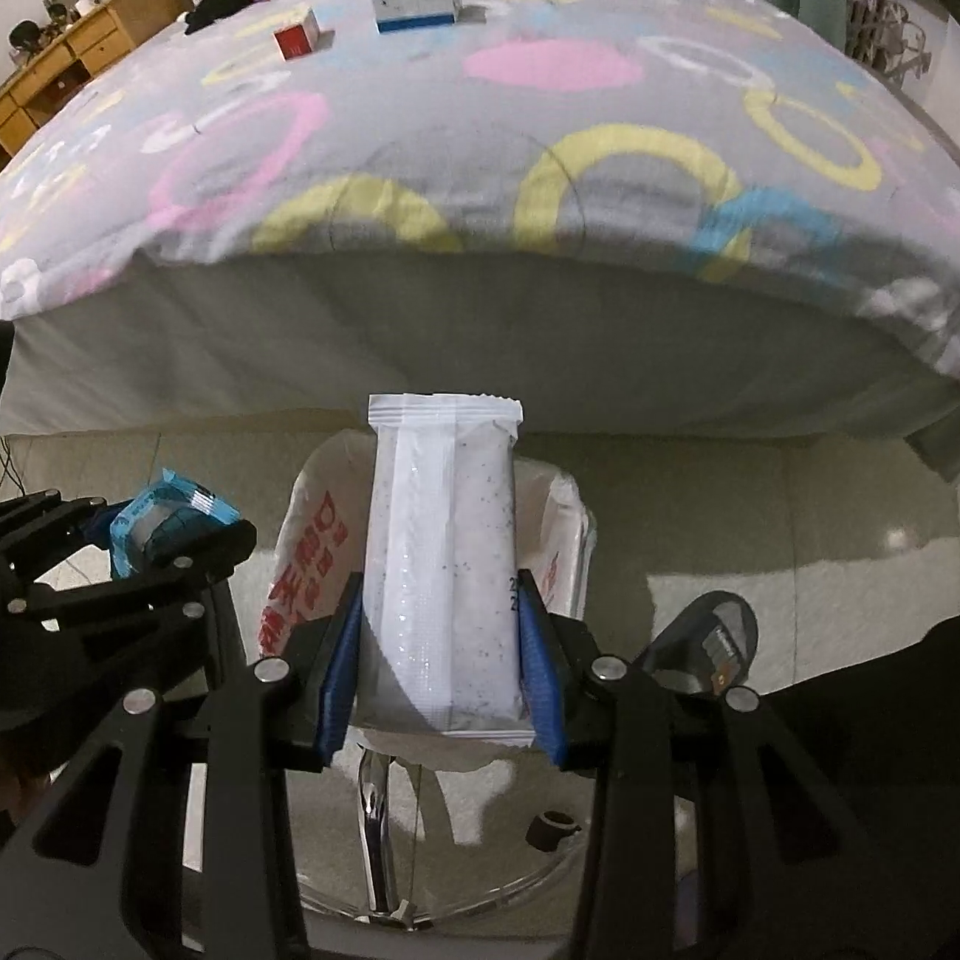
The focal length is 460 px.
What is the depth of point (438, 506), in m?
0.117
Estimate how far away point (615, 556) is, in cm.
51.6
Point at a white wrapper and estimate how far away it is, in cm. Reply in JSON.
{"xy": [440, 658], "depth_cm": 9.5}
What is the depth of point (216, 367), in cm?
31.7
